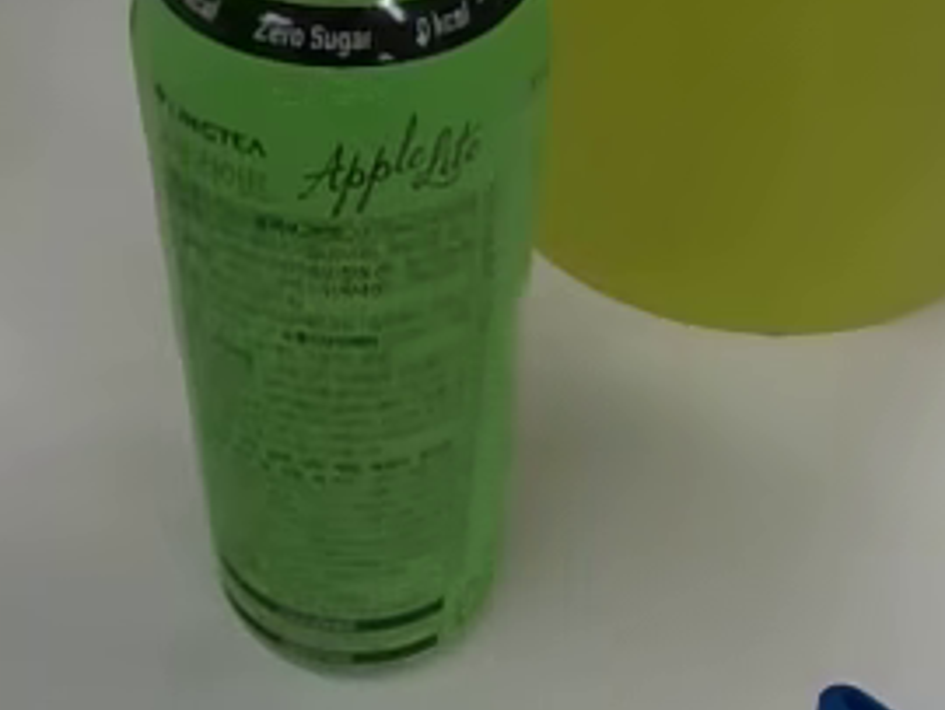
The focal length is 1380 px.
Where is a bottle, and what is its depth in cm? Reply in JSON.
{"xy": [344, 71], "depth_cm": 17.9}
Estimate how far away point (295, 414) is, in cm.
23.0
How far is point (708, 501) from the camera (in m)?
0.323
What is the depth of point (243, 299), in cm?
21.4
